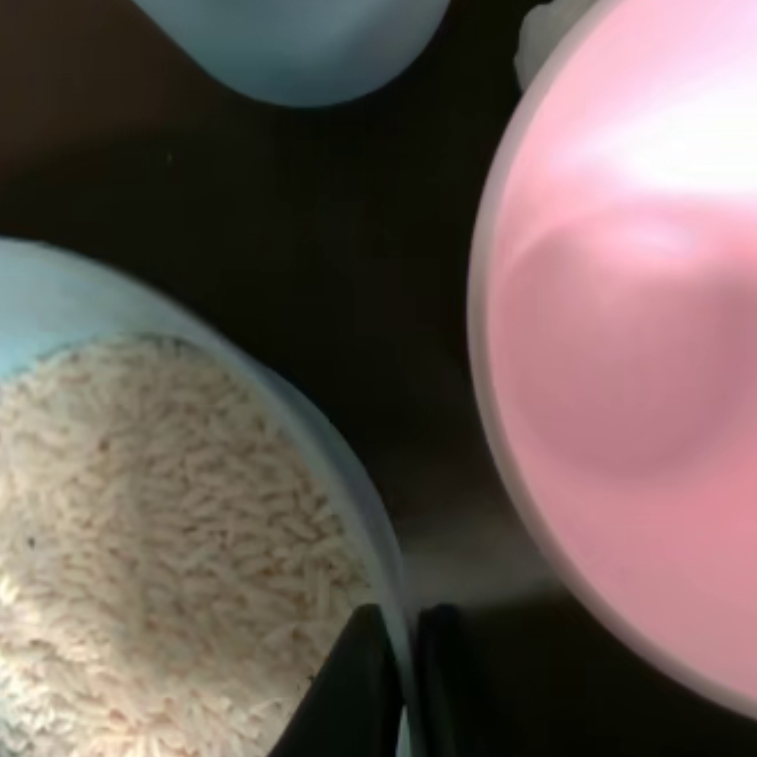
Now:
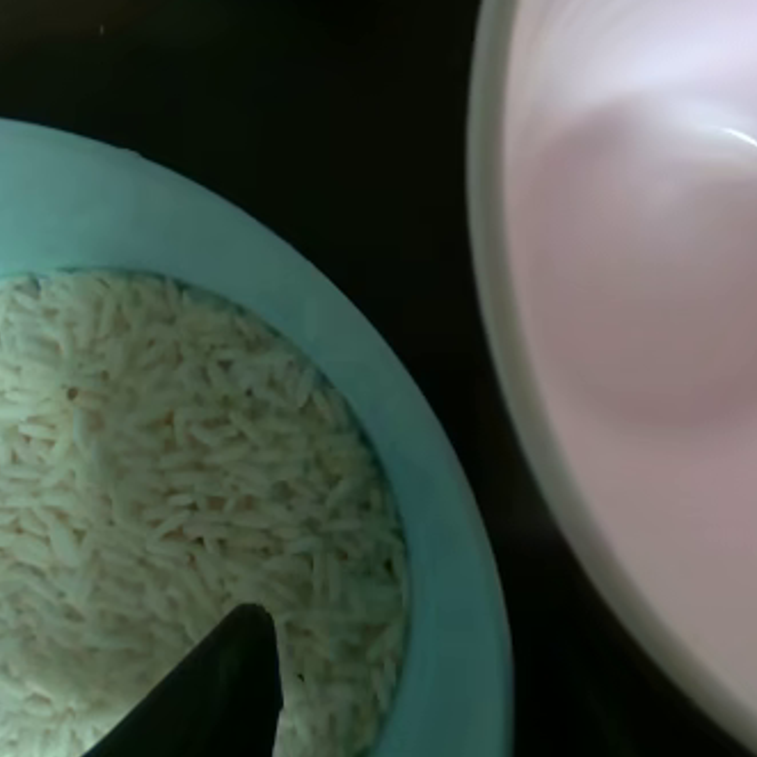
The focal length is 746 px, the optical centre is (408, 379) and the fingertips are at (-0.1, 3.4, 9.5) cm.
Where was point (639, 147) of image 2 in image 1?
[594, 255]
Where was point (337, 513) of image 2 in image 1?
[322, 532]
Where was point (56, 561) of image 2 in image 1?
[115, 593]
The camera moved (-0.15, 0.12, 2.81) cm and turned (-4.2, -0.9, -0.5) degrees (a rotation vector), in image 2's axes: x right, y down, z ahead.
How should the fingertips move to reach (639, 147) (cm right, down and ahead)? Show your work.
Same point in image 1: (594, 255)
Lens distortion: small
With the camera's turn undone = (594, 255) rotated by (4.2, 0.9, 0.5) degrees = (611, 199)
Parallax in y = 199 - 147 = 52 px
Pixels from centre = 199 - 379 = -180 px
Depth = (focal length * move down - pixels from centre * move ahead) / parallax = (746 * 0.12 - (-180) * 2.81) / 52 = (89.52 - (-505.8)) / 52 = 595.32 / 52 = 11.4 cm
Right of the camera = (x - centre x) * depth / focal length = (639 - 408) * 11.4 / 746 = 3.5 cm
Down from the camera = (y - centre y) * depth / focal length = (147 - 379) * 11.4 / 746 = -3.5 cm
From the fingertips = (right, down, depth) - fingertips = (3.5, -3.5, 11.4) - (-0.1, 3.4, 9.5) = (3.6, -6.9, 1.9) cm
If I closed now, would that point be between the fingertips? no
